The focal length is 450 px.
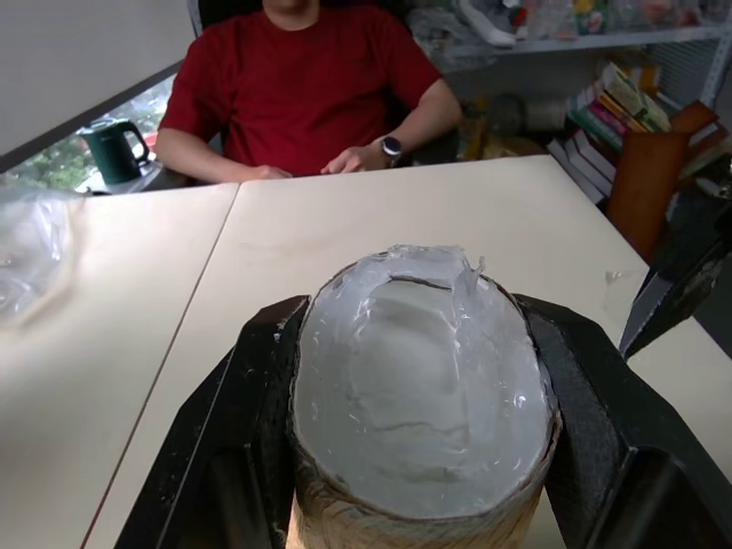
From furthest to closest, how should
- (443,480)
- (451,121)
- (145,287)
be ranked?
(451,121)
(145,287)
(443,480)

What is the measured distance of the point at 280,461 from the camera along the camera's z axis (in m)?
0.065

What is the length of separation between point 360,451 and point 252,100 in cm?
100.3

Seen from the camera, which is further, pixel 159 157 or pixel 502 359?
pixel 159 157

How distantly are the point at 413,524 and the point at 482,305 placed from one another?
0.038 metres

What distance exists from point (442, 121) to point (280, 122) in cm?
34.6

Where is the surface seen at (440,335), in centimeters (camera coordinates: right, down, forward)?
(1.3, 1.0, 7.8)

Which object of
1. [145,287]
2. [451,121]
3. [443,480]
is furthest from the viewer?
[451,121]

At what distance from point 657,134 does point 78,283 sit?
1.221 m

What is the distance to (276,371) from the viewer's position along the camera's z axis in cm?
6.8

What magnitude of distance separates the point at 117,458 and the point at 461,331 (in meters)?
0.282

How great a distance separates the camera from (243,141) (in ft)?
3.244

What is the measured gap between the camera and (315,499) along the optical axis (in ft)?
0.215

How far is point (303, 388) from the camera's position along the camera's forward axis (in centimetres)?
7.0

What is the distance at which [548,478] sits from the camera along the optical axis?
7.2cm

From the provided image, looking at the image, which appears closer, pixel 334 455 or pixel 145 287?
pixel 334 455

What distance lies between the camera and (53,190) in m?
0.575

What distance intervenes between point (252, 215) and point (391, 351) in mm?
467

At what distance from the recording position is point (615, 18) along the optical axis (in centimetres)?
122.9

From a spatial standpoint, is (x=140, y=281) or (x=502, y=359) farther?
(x=140, y=281)

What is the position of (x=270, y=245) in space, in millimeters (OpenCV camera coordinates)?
(-97, -33, 461)

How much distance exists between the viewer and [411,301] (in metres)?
0.082

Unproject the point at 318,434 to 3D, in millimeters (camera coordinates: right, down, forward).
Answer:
(-7, 23, 66)
